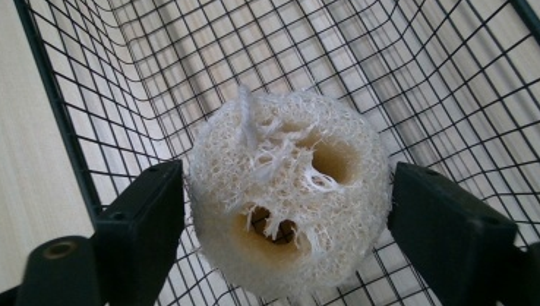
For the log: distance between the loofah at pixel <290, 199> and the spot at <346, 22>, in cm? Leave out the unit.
14.1
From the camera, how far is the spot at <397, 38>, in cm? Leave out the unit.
17.9
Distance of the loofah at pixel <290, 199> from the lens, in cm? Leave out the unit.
7.7
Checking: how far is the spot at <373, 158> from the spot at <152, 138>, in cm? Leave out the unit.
14.2
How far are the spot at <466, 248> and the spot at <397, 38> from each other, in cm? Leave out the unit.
14.3
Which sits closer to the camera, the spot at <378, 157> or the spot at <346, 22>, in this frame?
spot at <378, 157>
